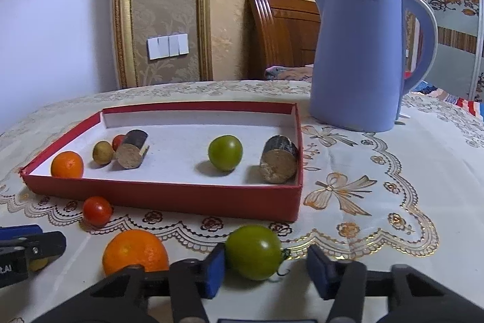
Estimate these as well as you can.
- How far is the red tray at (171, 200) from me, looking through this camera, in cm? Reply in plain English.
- The red tray at (171, 200) is at a depth of 19.5 centimeters.
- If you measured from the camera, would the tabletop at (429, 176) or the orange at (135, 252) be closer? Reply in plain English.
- For the tabletop at (429, 176) versus the orange at (135, 252), closer to the camera is the orange.
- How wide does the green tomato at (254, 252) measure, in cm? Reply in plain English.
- Width-wise, the green tomato at (254, 252) comes in at 3.2 centimeters.
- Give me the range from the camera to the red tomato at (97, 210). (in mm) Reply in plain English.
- Measured from the camera, the red tomato at (97, 210) is 180 millimeters away.
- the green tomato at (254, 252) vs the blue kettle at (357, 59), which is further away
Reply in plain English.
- Comparing how far the green tomato at (254, 252) and the blue kettle at (357, 59) are from the camera, the farther is the blue kettle.
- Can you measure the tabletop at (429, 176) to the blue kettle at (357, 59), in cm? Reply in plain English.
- The actual distance between the tabletop at (429, 176) and the blue kettle at (357, 59) is close to 18.8 centimeters.
